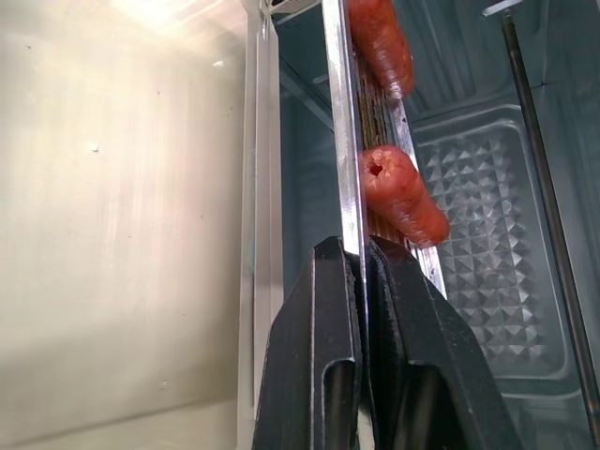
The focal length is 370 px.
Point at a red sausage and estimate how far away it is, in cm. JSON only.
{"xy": [395, 187], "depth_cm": 10.1}
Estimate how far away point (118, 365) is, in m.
0.152
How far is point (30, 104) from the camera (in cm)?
14.3
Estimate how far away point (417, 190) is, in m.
0.109
